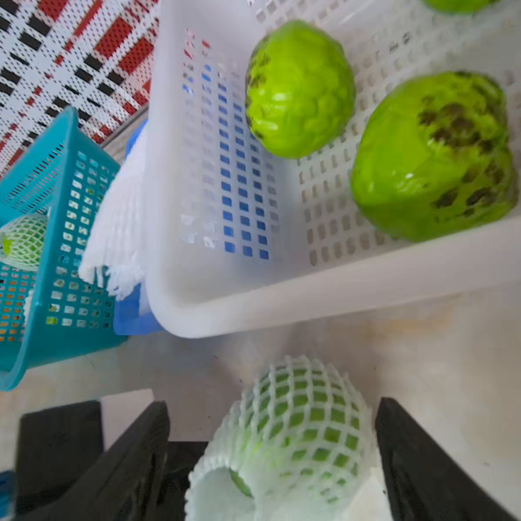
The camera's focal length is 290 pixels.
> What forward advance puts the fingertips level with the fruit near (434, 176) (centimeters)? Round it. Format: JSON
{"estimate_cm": 5}
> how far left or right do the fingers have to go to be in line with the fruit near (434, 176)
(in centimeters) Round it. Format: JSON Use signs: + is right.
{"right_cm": 6}
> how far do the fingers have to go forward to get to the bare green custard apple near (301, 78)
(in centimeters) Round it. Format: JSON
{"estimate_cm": 13}
